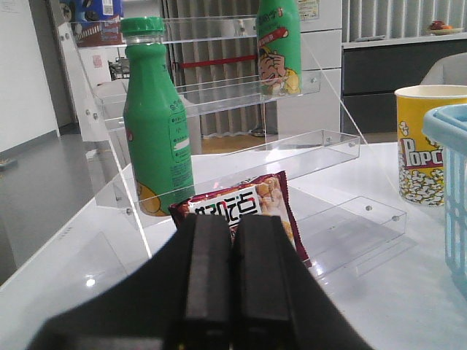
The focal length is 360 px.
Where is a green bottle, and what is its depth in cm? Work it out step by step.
Location: (154, 131)
Edge pixels: (143, 17), (167, 214)
Size in the image = √((167 − 143)² + (214 − 17)²) = 198 px
Physical size ≈ 19.9 cm
Depth = focal length × physical size / size in the image = 360 × 19.9 / 198 = 36.2 cm
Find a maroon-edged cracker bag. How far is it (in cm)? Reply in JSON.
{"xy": [248, 208], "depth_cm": 38.6}
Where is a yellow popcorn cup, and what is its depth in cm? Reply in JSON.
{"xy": [423, 146], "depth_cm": 54.5}
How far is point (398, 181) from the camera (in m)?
0.680
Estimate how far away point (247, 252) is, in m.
0.091
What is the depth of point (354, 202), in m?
0.611
